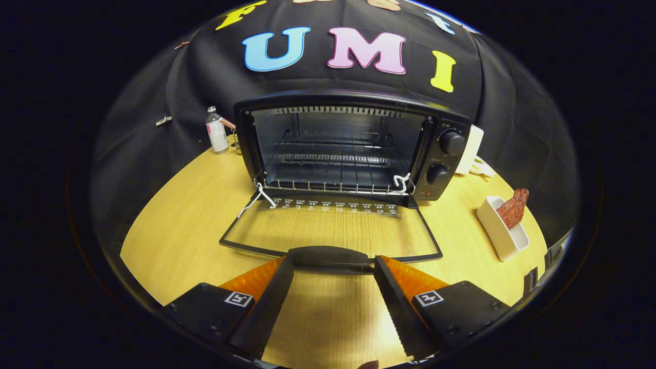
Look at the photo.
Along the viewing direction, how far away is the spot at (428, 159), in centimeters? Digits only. 20.6
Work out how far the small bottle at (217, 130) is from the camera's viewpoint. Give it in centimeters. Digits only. 41.9
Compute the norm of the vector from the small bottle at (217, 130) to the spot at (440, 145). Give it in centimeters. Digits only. 59.9
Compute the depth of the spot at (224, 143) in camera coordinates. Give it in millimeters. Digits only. 473
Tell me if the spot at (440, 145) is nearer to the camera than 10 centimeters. No.
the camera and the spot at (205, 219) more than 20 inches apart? No.
